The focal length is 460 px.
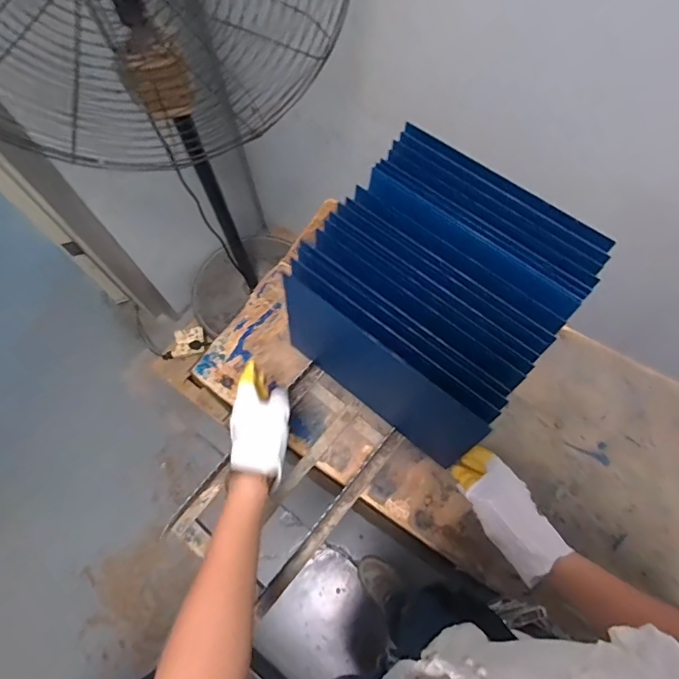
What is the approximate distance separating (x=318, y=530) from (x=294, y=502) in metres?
0.779

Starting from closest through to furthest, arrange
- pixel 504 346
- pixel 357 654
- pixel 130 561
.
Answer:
pixel 504 346, pixel 357 654, pixel 130 561

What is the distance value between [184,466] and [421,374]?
48.06 inches

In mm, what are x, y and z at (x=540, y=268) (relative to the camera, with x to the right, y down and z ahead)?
(224, -78, 515)

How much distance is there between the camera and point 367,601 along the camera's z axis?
1.243 m

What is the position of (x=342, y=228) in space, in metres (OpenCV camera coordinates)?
(0.003, -0.131, 0.556)

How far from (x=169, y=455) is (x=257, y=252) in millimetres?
732

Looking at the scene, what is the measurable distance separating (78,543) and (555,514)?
154.6 centimetres

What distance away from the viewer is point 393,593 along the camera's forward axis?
3.722ft

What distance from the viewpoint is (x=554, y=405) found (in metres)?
0.686

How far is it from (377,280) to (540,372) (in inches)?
13.27

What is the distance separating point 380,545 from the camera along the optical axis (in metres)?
1.303

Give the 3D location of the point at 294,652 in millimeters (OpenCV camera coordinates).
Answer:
(-121, 844, 1198)

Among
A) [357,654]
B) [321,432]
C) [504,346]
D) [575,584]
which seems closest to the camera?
[575,584]

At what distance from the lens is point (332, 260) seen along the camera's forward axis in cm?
53.8

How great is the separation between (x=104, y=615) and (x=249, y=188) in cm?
138.9

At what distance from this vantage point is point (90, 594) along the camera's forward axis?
143.0 centimetres

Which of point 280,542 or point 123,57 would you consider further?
point 280,542

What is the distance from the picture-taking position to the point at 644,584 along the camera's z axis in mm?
587

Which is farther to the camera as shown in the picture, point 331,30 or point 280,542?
point 280,542

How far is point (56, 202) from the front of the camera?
3.480ft

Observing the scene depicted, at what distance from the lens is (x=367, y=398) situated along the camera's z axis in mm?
655

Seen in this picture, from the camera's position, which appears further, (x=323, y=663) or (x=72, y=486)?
(x=72, y=486)
